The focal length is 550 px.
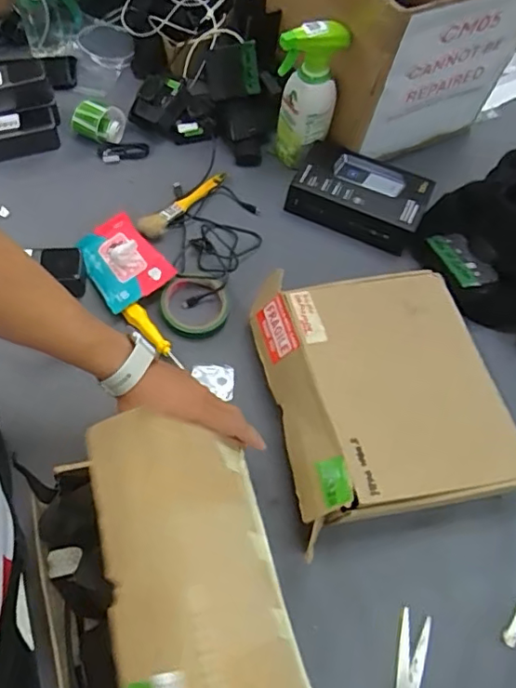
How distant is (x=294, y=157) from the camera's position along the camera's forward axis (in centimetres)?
85.0

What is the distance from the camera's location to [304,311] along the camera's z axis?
0.679 metres

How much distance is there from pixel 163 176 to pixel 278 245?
21.5cm

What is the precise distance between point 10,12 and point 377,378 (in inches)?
36.00

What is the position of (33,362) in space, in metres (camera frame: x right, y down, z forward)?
(-0.294, 0.022, 0.677)

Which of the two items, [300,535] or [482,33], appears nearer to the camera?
[300,535]

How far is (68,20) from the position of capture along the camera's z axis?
3.095 ft

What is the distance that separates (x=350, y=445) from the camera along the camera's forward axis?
24.06 inches

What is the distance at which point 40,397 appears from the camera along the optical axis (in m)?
0.672

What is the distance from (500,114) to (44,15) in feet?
2.586

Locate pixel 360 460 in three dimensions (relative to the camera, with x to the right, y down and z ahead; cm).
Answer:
(9.5, 11.4, 60.4)

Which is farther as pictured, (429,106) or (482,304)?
(429,106)

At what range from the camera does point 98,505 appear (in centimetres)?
43.7

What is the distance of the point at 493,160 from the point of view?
95.3 cm

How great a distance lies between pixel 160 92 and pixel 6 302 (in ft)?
1.813

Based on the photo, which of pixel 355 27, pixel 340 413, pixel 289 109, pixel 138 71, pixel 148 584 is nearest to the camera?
pixel 148 584

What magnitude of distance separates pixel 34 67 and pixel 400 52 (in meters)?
0.558

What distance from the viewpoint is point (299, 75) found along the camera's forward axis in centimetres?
74.5

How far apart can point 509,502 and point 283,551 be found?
0.858 feet

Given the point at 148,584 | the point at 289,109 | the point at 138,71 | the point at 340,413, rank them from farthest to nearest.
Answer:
the point at 138,71
the point at 289,109
the point at 340,413
the point at 148,584

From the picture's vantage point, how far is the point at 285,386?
67.2cm

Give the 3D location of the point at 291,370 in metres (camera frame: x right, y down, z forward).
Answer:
(0.031, 0.027, 0.668)

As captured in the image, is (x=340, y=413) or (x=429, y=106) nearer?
(x=340, y=413)
